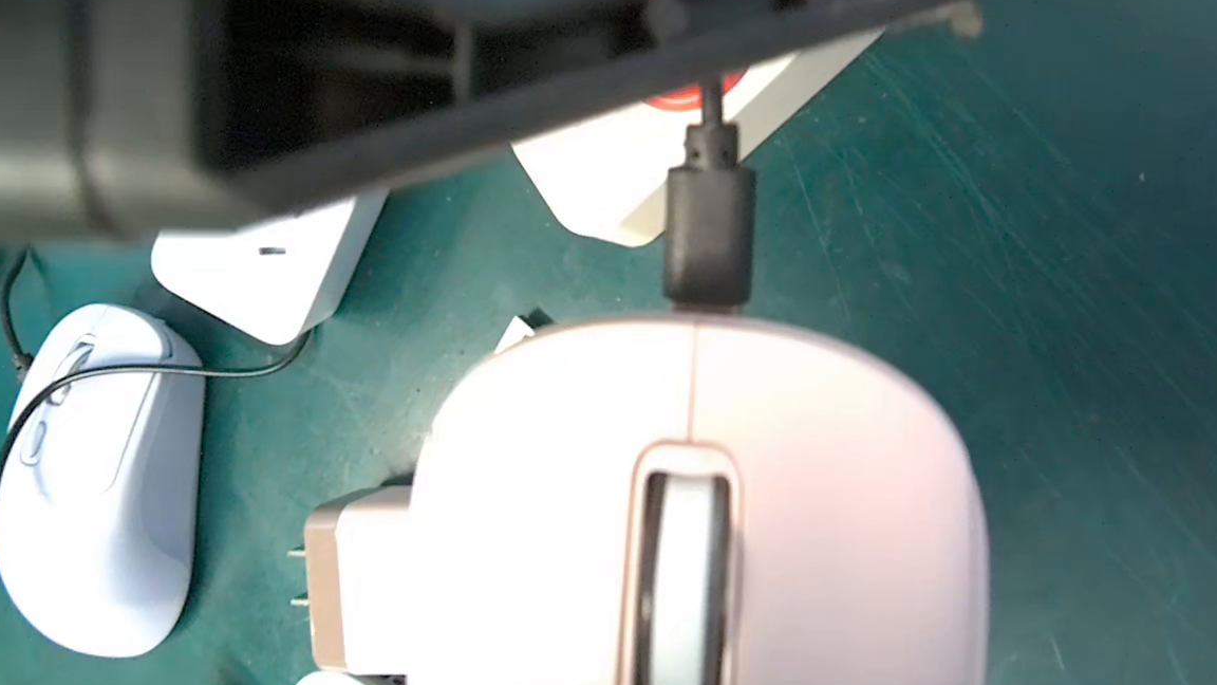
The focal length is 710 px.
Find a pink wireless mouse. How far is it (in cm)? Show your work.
Position in the image: (695, 576)
Edge pixels: (414, 641), (985, 641)
Size in pixels = 985 - 414 = 571 px
Actual size ≈ 5.7 cm
Depth = focal length × actual size / size in pixels = 710 × 5.7 / 571 = 7.1 cm
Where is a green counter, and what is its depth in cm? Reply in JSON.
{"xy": [1134, 270], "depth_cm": 15.3}
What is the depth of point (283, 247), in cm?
19.2
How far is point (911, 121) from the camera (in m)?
0.167
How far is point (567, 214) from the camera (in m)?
0.162
